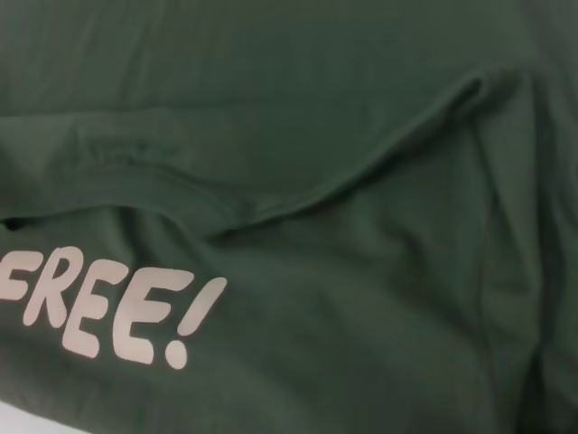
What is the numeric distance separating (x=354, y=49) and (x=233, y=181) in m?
0.10

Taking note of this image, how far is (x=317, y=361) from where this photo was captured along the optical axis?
24.4cm

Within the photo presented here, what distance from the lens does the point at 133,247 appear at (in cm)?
31.9

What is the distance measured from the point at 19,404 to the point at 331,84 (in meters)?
0.25

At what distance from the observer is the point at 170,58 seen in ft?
1.18

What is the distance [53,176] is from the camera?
0.37 metres

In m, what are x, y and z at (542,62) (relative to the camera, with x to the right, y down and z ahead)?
(0.111, -0.070, 0.248)

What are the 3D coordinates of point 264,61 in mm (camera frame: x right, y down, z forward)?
(-18, -92, 322)

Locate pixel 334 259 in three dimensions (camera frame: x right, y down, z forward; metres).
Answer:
(0.019, 0.019, 0.258)

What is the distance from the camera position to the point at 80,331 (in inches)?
12.36

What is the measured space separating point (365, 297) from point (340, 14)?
6.43 inches

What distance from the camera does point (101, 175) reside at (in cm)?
35.1

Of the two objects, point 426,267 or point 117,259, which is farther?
point 117,259

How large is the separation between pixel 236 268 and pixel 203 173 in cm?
6.5

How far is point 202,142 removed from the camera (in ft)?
1.06

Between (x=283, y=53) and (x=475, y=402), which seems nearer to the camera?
(x=475, y=402)

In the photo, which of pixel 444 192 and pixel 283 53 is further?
pixel 283 53

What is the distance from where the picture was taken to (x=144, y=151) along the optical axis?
13.48 inches

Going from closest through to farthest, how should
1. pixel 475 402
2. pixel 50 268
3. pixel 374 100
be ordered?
pixel 475 402 < pixel 374 100 < pixel 50 268

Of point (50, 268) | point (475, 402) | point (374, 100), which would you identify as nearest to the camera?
point (475, 402)

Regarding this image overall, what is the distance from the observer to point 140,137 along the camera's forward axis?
13.69 inches

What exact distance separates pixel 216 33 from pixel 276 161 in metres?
0.11
